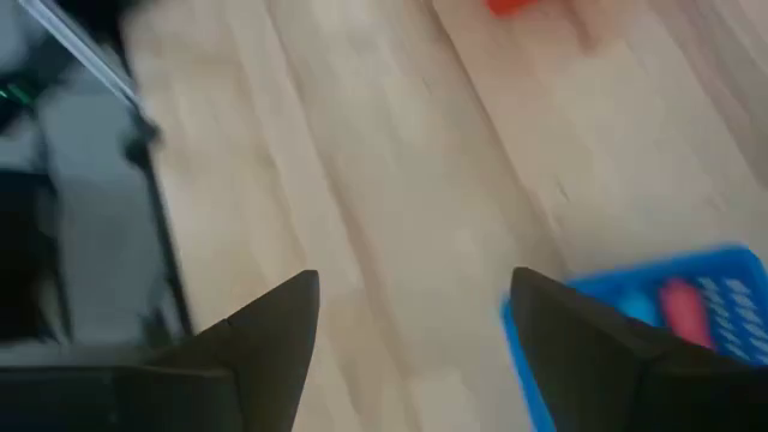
1. The blue basket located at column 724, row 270 is on the left or the right of the end effector?
right
2. Is the blue basket still farther away than 1.7 inches along the line the tool tip is pointing? Yes or no?
yes
